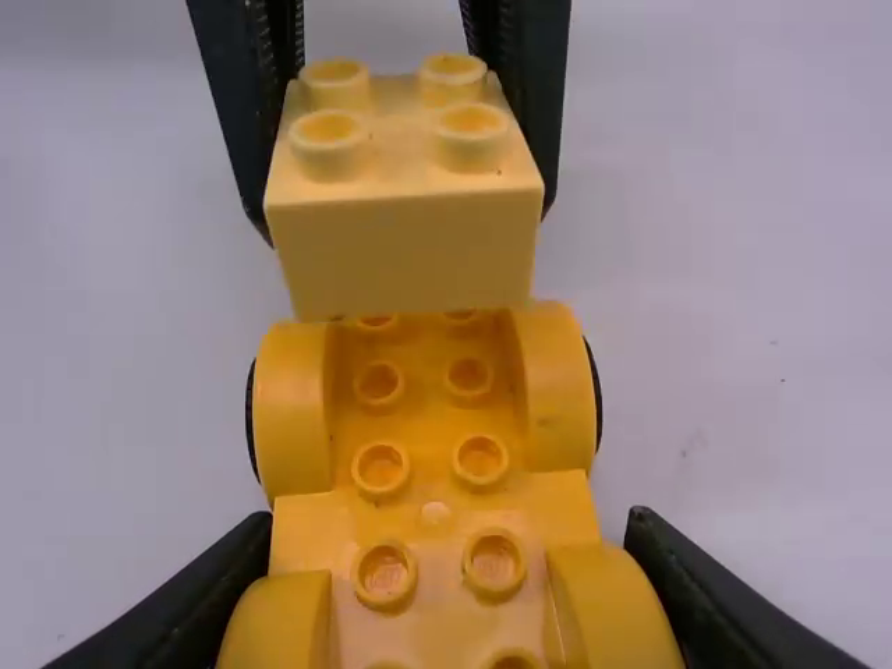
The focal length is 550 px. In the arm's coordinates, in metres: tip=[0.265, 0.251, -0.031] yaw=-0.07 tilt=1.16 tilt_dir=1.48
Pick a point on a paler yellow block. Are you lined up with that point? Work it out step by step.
Paler yellow block: pixel (404, 201)
Where the gripper would land if lowered vertically: (451, 541)
Error right in the picture ≈ -0.007 m
Error up in the picture ≈ 0.018 m
Picture right, in the arm's axes = (cos(yaw), sin(yaw)) = (cos(-0.07), sin(-0.07)) = (0.998, -0.070)
Picture up, in the arm's axes = (-sin(yaw), cos(yaw)) = (0.070, 0.998)
Move = error right × picture right + error up × picture up = -0.007 × (0.998, -0.070) + 0.018 × (0.070, 0.998) = (-0.006, 0.018) m
New position = tip + move = (0.265, 0.251) + (-0.006, 0.018) = (0.259, 0.269) m
Length of the move = √((-0.006)² + 0.018²) = 0.019 m
Lined up (within 0.02 m)? 0.019 < 0.02, so yes
